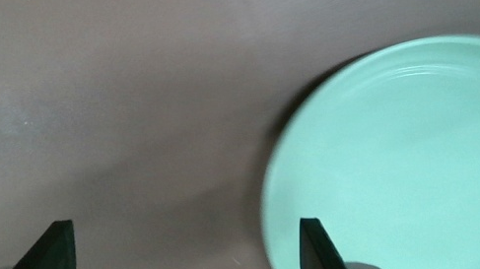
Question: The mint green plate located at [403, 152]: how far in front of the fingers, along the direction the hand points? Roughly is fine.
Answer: 0.08 meters

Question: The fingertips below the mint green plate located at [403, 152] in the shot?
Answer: yep

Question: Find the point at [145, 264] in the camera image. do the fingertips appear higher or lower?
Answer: higher

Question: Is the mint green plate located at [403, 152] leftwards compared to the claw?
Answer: nope

